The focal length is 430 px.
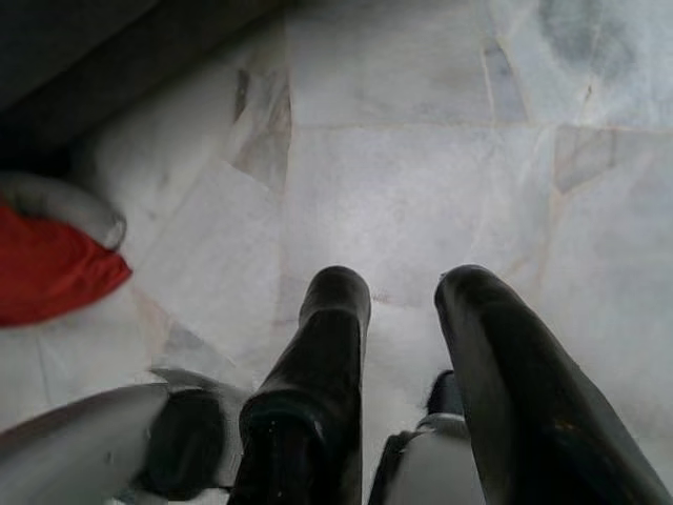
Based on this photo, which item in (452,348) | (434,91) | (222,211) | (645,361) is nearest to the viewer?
(452,348)

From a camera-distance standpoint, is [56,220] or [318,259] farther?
[56,220]

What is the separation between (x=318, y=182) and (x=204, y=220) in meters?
0.219

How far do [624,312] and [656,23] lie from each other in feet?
1.271

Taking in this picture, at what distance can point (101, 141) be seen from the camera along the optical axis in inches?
33.12

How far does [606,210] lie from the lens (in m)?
0.563

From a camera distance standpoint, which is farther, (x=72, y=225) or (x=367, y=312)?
(x=72, y=225)

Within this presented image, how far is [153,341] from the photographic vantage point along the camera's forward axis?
0.760 metres

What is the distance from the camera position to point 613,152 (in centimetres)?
56.7

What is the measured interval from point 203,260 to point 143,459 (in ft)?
1.588

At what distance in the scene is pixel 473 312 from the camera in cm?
7.9

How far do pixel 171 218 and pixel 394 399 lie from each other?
1.621ft

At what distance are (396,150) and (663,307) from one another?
41.0 cm

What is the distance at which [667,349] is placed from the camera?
0.535 metres

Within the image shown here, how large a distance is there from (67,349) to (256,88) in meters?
0.616

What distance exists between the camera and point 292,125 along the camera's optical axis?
70.3 cm

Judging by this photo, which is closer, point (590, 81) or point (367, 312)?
point (367, 312)

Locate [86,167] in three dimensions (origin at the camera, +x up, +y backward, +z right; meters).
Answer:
(0.160, -0.844, -0.492)

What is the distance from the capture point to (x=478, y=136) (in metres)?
0.612

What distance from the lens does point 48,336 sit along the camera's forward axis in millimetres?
843

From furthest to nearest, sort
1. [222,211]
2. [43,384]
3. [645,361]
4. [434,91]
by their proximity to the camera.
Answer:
[43,384] → [222,211] → [434,91] → [645,361]

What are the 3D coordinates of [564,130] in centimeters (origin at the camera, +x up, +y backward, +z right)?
(16.2, -58.4, 31.9)

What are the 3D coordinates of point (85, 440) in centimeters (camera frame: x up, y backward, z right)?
(-11.6, -25.6, -15.0)
